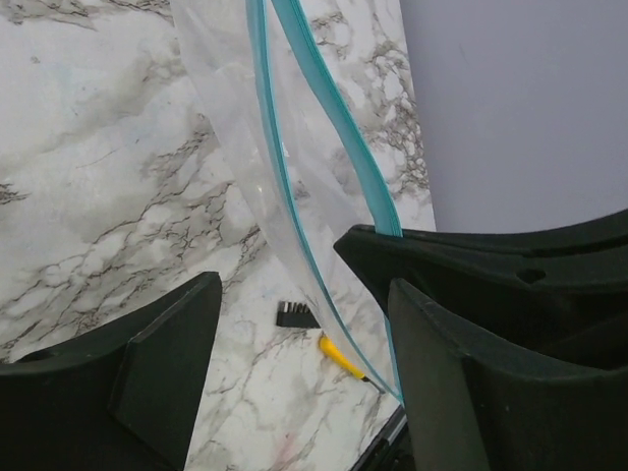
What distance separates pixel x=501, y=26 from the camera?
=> 22 in
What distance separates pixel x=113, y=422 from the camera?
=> 3 in
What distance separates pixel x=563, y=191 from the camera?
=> 23 in
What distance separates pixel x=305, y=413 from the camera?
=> 16 in
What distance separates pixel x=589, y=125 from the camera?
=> 21 in
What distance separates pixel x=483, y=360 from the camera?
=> 3 in
